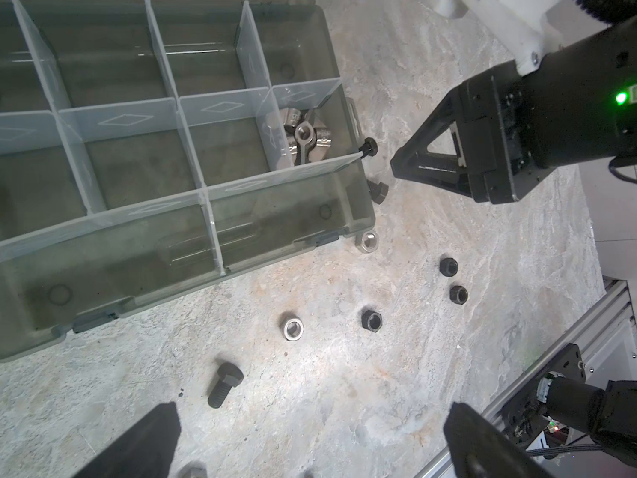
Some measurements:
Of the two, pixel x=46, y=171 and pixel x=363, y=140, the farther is pixel x=363, y=140.
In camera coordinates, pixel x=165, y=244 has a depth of 25cm.
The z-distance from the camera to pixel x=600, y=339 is 53cm.
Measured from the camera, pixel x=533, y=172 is 18cm away.
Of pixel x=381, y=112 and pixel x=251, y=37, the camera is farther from pixel x=381, y=112.
